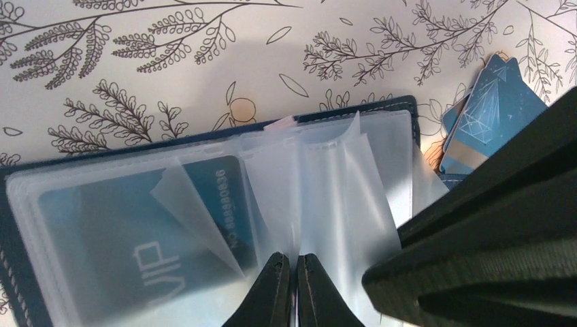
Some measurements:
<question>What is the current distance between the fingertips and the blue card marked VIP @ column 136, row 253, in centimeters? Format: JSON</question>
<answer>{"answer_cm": 5}</answer>
